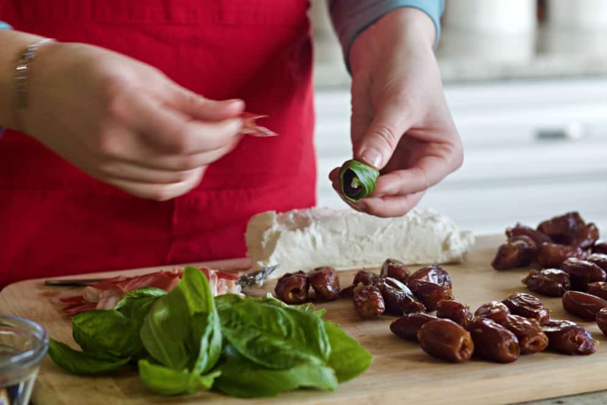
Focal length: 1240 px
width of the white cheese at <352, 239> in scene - 5 centimeters
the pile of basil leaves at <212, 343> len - 19 centimeters
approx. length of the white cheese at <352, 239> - 18 centimeters
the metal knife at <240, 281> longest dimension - 18 centimeters
